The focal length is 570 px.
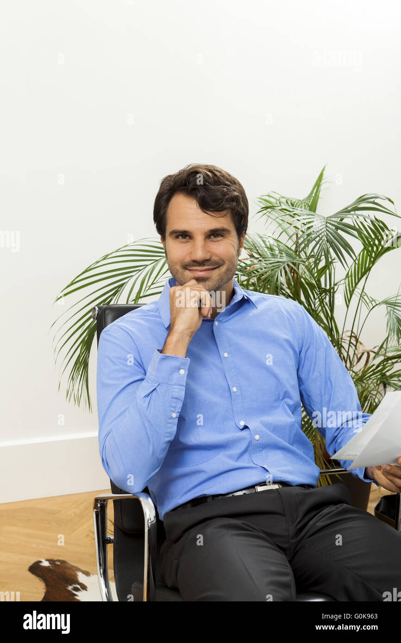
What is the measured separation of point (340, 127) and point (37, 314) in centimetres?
221

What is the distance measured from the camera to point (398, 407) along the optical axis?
111 cm

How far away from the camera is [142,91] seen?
10.7ft

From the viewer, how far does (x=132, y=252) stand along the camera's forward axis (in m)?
3.26

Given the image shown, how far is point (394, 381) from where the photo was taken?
93.0 inches

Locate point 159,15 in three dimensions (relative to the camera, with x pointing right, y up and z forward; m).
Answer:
(-0.23, 1.75, 3.26)

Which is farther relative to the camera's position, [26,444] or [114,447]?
[26,444]

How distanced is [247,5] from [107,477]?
2.92 meters

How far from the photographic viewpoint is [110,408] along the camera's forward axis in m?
1.33

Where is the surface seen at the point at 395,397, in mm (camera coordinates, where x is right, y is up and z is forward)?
(382, -149, 1120)

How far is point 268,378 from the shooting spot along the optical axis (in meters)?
1.47

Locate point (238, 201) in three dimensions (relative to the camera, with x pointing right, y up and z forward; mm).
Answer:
(103, 326, 1550)

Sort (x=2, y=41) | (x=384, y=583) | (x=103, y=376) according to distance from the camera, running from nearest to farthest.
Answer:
(x=384, y=583), (x=103, y=376), (x=2, y=41)

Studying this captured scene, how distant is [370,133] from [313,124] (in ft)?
1.33

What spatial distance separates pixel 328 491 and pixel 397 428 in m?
0.31

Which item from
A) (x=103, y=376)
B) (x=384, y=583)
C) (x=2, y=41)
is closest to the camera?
(x=384, y=583)

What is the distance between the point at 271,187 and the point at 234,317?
218cm

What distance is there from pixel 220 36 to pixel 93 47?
0.76 meters

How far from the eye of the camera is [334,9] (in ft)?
11.7

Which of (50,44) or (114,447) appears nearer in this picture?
(114,447)

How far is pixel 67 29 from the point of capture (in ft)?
10.2

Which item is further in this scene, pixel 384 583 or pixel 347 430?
pixel 347 430

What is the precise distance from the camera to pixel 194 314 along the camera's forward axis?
1.37 metres
